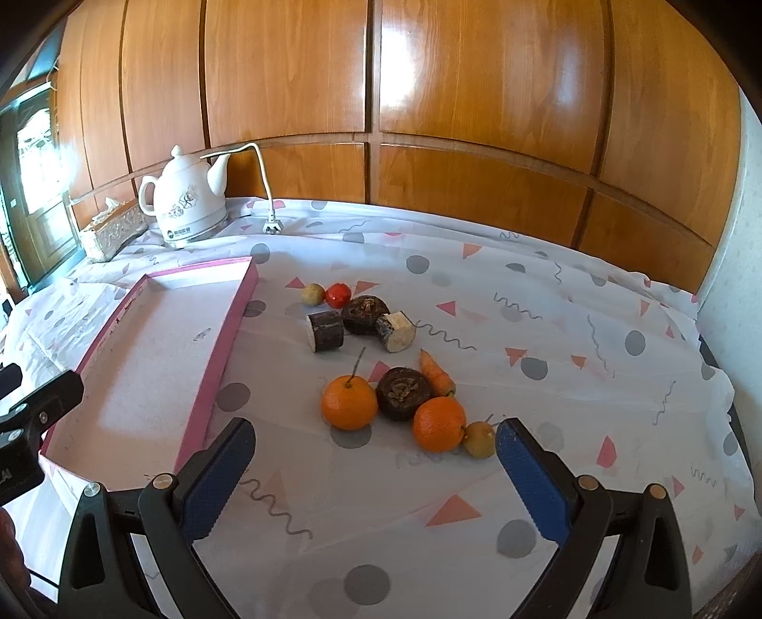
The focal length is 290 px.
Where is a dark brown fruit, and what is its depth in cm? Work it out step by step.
Pixel: (403, 390)
Edges: (381, 413), (420, 373)
Size in the image = √((420 − 381)² + (413 − 373)²) = 56 px
True size ≈ 4.4 cm
Depth = focal length × true size / size in the image = 290 × 4.4 / 56 = 22.8 cm
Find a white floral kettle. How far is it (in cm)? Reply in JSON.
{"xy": [189, 211], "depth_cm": 42.1}
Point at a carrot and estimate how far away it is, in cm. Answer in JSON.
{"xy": [443, 385], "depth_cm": 22.4}
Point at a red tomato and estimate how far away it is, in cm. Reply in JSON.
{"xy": [339, 293], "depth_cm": 30.5}
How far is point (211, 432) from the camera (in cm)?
19.5
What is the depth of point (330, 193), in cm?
50.1
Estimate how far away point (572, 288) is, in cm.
33.9
